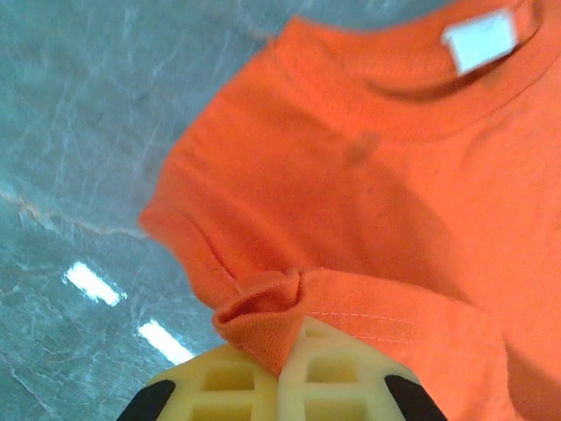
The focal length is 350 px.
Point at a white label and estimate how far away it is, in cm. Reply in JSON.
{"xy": [479, 39], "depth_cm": 17.2}
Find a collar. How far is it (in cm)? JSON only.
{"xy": [412, 74], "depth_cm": 17.2}
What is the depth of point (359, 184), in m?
0.176
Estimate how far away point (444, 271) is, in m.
0.182
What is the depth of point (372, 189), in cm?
17.7
